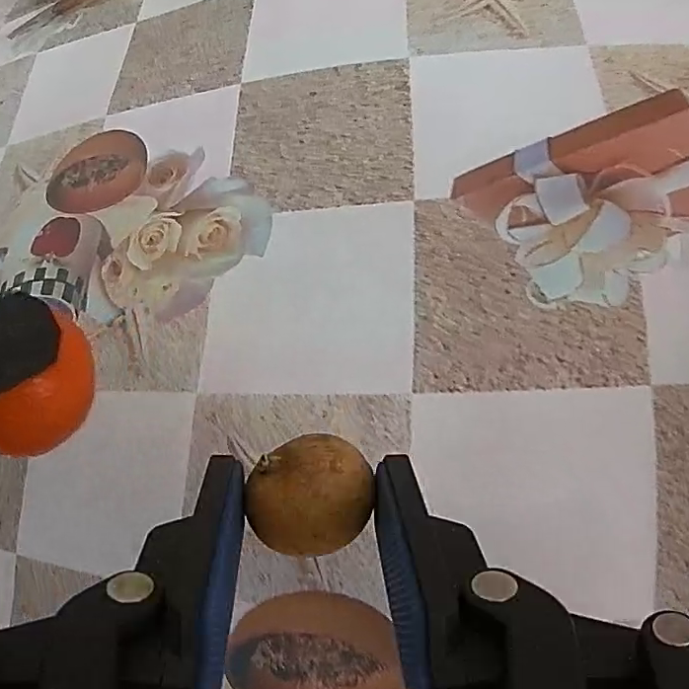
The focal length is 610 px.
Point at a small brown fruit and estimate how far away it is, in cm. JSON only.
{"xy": [313, 488], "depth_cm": 11.2}
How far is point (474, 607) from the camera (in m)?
0.07
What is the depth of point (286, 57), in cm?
22.3
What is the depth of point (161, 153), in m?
0.23
